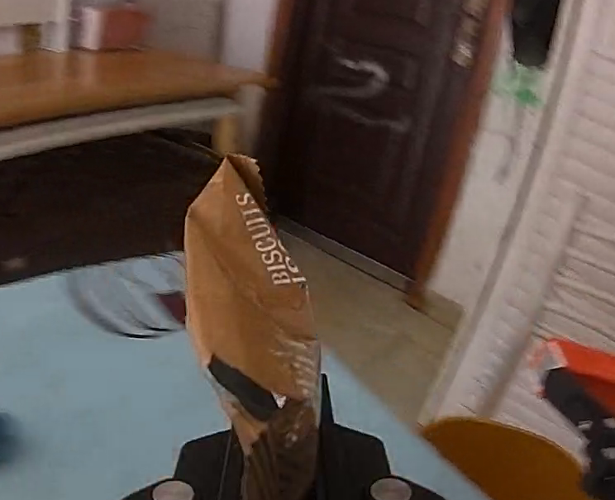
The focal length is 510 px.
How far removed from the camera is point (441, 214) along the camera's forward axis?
1.70m

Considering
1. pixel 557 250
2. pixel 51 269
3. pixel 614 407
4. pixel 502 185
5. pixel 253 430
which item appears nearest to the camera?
pixel 253 430

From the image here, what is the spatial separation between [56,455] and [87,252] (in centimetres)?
98.1

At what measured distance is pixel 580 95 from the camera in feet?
2.65

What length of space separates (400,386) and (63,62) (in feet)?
4.51

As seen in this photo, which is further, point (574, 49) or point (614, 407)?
point (574, 49)

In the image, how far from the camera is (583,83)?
2.619 feet

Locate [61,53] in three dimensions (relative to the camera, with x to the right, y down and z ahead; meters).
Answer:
(-0.772, -0.635, 1.396)

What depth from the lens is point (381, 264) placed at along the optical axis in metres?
1.98

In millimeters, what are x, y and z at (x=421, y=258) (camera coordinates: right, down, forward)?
(412, 28, 1814)

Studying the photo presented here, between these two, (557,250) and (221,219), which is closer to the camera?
(221,219)

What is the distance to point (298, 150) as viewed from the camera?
2.06 m

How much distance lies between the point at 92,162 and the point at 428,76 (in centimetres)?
112.1

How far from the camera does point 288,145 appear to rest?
82.04 inches

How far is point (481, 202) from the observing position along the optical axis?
63.50 inches

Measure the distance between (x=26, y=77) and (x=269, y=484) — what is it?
130.6cm

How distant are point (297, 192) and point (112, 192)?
107.0cm

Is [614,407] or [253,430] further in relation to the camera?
[614,407]

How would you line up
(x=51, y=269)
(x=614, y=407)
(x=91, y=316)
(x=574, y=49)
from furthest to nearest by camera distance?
(x=51, y=269)
(x=574, y=49)
(x=91, y=316)
(x=614, y=407)

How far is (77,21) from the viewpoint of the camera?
143.1 cm

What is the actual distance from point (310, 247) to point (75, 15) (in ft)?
4.22

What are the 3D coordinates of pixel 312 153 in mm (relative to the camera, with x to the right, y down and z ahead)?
(23, -388, 2022)

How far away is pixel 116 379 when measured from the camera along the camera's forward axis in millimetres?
297
